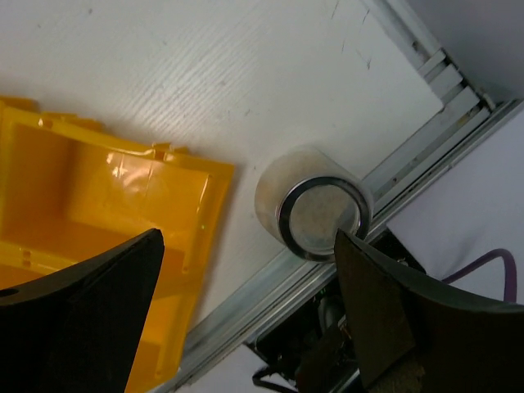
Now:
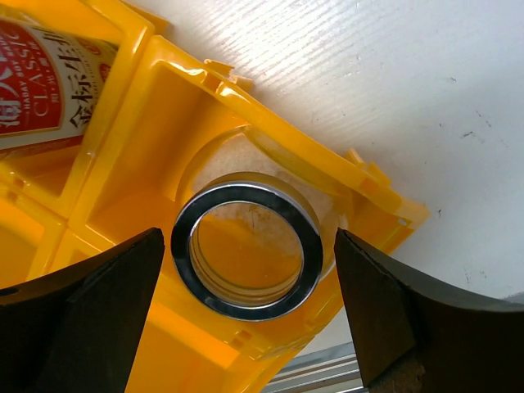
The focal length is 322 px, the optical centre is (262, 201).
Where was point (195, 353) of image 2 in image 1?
hidden
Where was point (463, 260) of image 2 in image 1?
hidden
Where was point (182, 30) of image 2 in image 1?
[45, 102]
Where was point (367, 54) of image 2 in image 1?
[166, 83]
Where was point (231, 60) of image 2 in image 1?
[83, 113]
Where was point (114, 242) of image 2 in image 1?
[22, 249]
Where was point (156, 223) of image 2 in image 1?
[60, 236]
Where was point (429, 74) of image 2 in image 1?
[208, 83]
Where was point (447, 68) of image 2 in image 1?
[217, 77]
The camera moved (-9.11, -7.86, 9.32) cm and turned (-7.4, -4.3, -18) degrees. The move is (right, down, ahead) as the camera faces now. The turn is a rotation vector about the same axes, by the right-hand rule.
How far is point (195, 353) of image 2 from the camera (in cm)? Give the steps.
In image 1: hidden, so can't triangulate
Estimated depth ≈ 29.5 cm
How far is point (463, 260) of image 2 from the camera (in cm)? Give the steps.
In image 1: hidden, so can't triangulate
Estimated depth ≈ 23.4 cm
